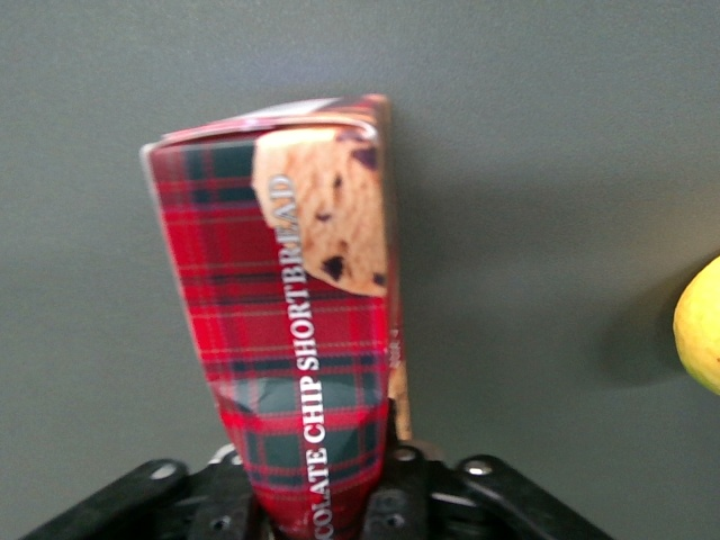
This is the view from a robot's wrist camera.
box (x, y)	(295,325)
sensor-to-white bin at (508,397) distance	not in frame
point-to-point distance point (241,452)–point (701,177)	17.4 centimetres
